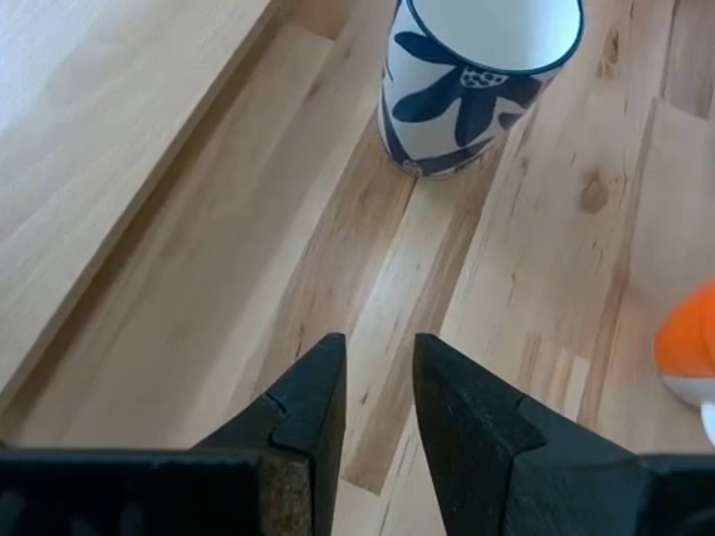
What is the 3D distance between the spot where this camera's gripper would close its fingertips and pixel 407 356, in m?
0.157

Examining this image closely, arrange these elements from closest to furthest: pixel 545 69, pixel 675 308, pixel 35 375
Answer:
pixel 545 69 < pixel 35 375 < pixel 675 308

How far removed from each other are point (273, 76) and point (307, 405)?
11.14 inches

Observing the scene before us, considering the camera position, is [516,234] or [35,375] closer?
[35,375]

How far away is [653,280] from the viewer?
30.4cm

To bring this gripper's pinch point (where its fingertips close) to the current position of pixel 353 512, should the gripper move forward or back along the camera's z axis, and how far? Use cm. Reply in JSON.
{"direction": "forward", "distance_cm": 12.3}

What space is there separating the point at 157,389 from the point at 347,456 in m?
0.101

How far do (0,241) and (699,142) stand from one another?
43.1 centimetres

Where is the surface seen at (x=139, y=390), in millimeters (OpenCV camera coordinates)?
(-109, 61, 235)

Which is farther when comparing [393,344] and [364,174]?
[364,174]

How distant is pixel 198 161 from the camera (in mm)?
281

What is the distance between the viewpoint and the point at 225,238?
26.8 cm

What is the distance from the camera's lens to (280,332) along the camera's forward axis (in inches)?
10.08

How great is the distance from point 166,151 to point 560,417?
0.722 feet

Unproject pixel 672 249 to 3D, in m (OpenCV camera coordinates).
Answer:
(0.201, -0.012, 0.314)

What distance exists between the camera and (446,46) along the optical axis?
201 mm

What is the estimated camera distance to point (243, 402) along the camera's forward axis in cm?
24.1

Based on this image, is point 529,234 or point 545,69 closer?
point 545,69

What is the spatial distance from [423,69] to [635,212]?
0.189 metres

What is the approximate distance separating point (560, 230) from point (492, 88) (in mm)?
128

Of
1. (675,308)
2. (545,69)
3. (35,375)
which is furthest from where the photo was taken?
(675,308)

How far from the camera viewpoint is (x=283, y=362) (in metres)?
0.251

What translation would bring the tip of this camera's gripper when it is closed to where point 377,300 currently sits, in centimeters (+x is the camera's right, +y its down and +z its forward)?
(0.5, -0.2, 16.1)

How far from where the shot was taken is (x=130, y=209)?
22.4 centimetres

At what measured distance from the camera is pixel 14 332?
0.641ft

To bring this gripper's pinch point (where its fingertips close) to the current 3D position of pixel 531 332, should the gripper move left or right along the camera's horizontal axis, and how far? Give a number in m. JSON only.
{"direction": "right", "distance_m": 0.093}

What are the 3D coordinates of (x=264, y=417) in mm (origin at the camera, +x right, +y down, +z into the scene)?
(-13, 21, 67)
